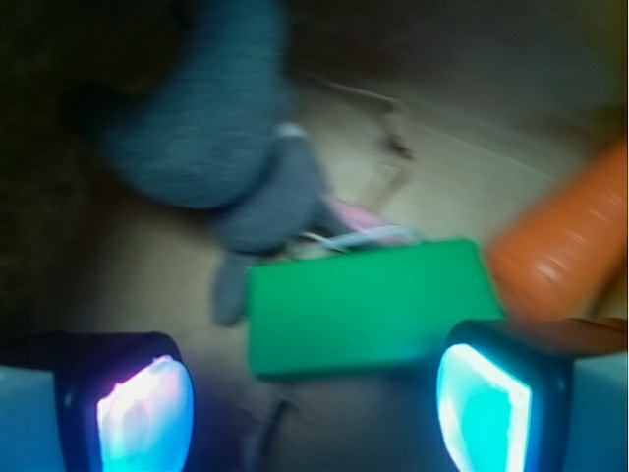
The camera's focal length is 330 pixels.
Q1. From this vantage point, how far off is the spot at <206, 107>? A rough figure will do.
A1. Roughly 6 cm.

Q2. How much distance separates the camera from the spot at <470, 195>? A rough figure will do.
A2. Roughly 11 cm.

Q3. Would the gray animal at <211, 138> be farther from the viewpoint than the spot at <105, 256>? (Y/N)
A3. N.

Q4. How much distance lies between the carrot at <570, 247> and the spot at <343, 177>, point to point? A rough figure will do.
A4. Roughly 7 cm.

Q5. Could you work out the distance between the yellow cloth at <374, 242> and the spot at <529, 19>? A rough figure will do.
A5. No yellow cloth in this image.

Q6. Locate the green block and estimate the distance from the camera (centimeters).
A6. <368, 304>, 8 cm

